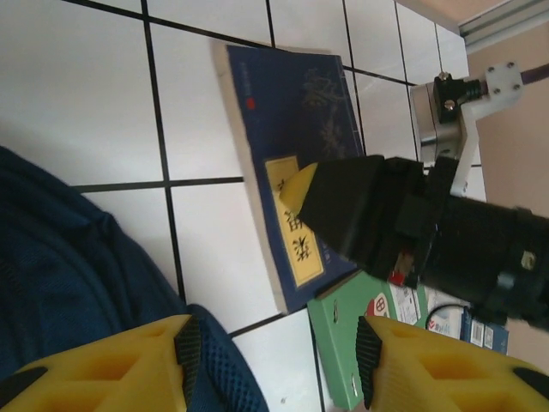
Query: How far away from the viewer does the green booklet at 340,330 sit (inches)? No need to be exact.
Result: 10 inches
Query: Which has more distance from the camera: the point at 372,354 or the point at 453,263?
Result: the point at 453,263
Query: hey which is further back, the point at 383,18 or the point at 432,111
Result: the point at 383,18
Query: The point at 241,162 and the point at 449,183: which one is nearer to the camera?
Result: the point at 449,183
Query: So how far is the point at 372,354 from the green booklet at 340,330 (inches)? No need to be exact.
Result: 7 inches
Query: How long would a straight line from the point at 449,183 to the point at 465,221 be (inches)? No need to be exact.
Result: 1 inch
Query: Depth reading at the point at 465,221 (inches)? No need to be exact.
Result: 7 inches
